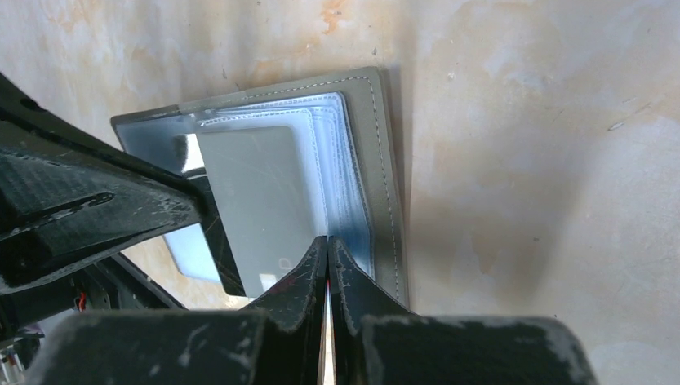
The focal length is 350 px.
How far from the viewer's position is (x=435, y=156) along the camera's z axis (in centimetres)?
12.1

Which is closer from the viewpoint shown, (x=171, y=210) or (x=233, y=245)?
(x=171, y=210)

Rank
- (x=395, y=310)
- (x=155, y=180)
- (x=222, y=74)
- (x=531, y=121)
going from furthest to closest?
1. (x=222, y=74)
2. (x=155, y=180)
3. (x=531, y=121)
4. (x=395, y=310)

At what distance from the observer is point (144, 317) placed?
0.033 m

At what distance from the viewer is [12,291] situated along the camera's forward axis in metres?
0.141

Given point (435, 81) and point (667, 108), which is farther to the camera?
point (435, 81)

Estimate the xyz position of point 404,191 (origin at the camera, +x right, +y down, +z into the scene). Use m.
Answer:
(0.024, 0.000, 0.131)

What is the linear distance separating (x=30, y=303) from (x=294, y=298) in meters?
0.420

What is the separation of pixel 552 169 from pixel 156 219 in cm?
15.1

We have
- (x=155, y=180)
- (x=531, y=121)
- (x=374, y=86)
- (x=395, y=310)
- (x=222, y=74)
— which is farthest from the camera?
(x=222, y=74)

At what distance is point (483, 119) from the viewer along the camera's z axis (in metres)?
0.109

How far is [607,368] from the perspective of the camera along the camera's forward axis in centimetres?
10.4

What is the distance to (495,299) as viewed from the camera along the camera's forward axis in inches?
4.73

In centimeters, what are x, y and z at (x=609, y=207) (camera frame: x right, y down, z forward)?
(7.3, 0.4, 9.5)

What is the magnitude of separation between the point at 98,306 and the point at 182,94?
0.297 m

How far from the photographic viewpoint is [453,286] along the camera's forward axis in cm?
12.9

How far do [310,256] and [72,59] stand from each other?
300 mm

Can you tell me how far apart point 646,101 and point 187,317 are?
0.109 meters

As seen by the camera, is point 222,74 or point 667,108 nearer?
point 667,108

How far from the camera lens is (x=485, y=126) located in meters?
0.109

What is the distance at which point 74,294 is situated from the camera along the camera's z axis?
387mm

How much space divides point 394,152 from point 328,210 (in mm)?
36

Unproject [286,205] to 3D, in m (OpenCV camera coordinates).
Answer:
(-0.023, 0.006, 0.154)
